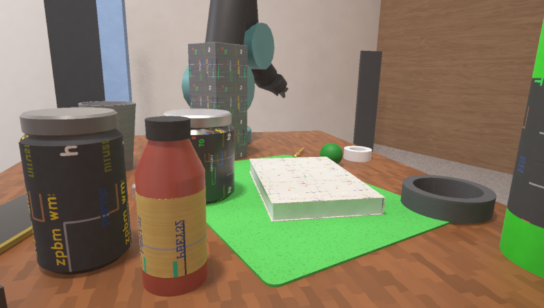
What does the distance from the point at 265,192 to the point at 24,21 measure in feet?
8.83

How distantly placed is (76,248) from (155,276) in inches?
2.67

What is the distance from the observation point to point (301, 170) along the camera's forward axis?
1.536 feet

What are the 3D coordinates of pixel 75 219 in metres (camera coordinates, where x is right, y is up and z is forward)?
(-0.143, -0.047, 0.244)

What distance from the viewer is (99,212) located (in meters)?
0.25

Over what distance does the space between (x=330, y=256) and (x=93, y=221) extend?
19.1cm

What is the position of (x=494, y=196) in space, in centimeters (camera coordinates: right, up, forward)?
(24.9, -4.7, 37.3)

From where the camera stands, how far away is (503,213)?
0.39m

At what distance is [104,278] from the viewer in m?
0.26

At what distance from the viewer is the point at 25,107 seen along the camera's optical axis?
2.38 meters

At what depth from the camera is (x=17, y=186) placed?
45.0 cm

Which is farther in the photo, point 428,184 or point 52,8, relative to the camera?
point 52,8

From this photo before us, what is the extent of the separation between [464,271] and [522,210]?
0.07 metres

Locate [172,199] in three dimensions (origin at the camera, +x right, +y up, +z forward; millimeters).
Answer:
(-65, -30, 220)

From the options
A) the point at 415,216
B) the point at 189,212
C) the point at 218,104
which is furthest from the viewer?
the point at 218,104

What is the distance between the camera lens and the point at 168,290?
23.4 centimetres

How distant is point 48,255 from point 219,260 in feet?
0.42

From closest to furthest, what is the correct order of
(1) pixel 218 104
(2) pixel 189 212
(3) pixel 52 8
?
1. (2) pixel 189 212
2. (1) pixel 218 104
3. (3) pixel 52 8

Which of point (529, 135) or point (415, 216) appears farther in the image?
point (415, 216)

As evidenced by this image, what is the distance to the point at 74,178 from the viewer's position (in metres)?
0.24

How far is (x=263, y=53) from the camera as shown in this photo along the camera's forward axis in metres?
0.82

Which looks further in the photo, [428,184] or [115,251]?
[428,184]

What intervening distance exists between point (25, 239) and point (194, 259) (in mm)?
187
